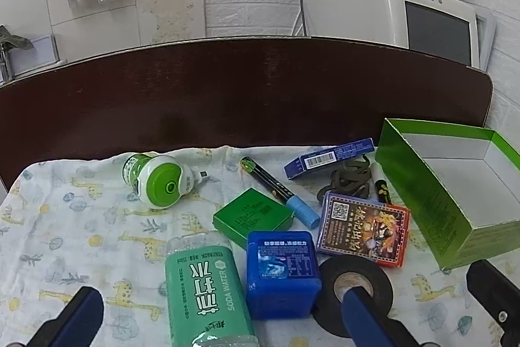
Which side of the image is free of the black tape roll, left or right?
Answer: left
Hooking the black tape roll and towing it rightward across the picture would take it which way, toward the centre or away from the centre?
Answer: away from the centre
